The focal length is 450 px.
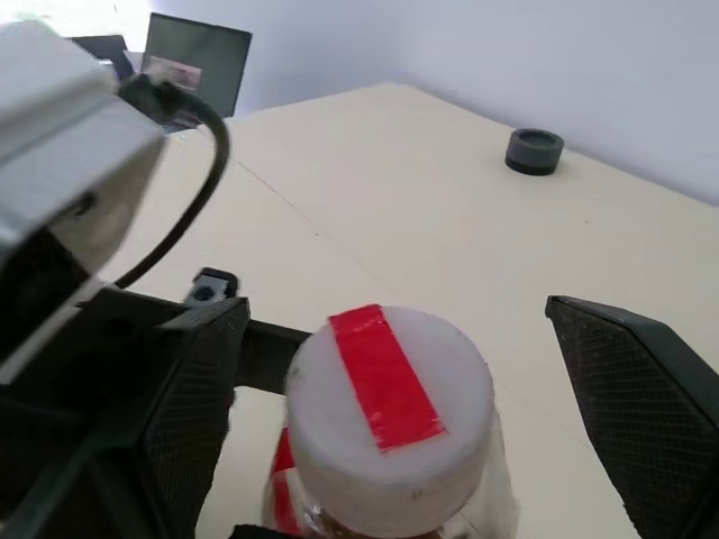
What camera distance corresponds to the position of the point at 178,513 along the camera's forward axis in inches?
2.54

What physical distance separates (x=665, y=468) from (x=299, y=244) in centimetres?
36.7

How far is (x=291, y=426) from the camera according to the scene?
0.245 feet

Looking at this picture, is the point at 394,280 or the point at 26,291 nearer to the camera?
the point at 26,291

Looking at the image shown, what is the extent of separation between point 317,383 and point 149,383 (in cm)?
2.7

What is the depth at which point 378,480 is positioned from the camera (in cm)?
6.4

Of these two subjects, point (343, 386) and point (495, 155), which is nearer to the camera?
point (343, 386)

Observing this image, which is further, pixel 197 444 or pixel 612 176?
pixel 612 176

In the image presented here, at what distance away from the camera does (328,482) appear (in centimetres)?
6.8

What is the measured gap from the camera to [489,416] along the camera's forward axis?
74mm

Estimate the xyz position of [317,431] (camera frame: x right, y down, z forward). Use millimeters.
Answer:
(-6, 26, 70)

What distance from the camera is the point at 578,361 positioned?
89 mm

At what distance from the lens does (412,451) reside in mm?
66

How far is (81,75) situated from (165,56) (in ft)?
3.70

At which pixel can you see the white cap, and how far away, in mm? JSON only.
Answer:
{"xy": [440, 377], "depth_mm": 76}

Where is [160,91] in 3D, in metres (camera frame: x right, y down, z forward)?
(-0.040, -0.037, 0.091)

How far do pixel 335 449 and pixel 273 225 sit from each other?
0.38 m

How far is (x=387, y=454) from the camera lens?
66mm
